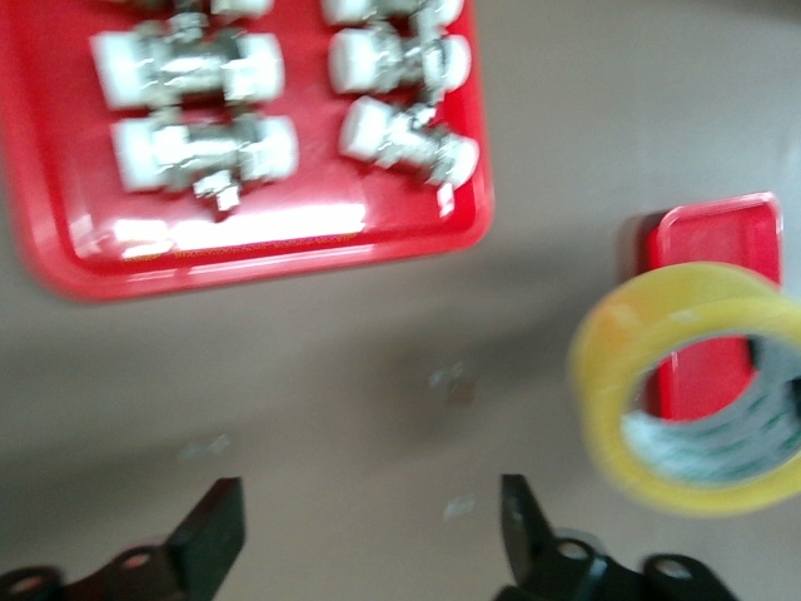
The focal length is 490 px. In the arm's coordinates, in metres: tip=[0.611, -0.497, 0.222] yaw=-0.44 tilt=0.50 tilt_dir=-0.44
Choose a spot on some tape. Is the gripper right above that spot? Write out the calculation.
Tape: at (730, 462)
Going straight down, the gripper lands at: (246, 368)
Offset right in the image ≈ 0.251 m
Offset up in the image ≈ -0.052 m
Image right, in the arm's axes = (cos(yaw), sin(yaw)) = (cos(-0.44), sin(-0.44)) = (0.905, -0.426)
Image up, in the arm's axes = (-sin(yaw), cos(yaw)) = (0.426, 0.905)
Move = offset right × image right + offset up × image up = 0.251 × (0.905, -0.426) + (-0.052) × (0.426, 0.905) = (0.205, -0.154) m
Goal = tip + move = (0.611, -0.497) + (0.205, -0.154) = (0.816, -0.651) m
Length of the move = √(0.205² + (-0.154)²) = 0.256 m
Lined up (within 0.02 m)? 0.256 ≥ 0.02, so no
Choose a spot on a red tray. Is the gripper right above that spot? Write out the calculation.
Red tray: at (102, 243)
Going straight down, the gripper lands at: (246, 368)
Offset right in the image ≈ -0.087 m
Offset up in the image ≈ 0.094 m
Image right, in the arm's axes = (cos(yaw), sin(yaw)) = (cos(-0.44), sin(-0.44)) = (0.905, -0.426)
Image up, in the arm's axes = (-sin(yaw), cos(yaw)) = (0.426, 0.905)
Move = offset right × image right + offset up × image up = -0.087 × (0.905, -0.426) + 0.094 × (0.426, 0.905) = (-0.039, 0.122) m
Goal = tip + move = (0.611, -0.497) + (-0.039, 0.122) = (0.572, -0.375) m
Length of the move = √((-0.039)² + 0.122²) = 0.128 m
Lined up (within 0.02 m)? 0.128 ≥ 0.02, so no
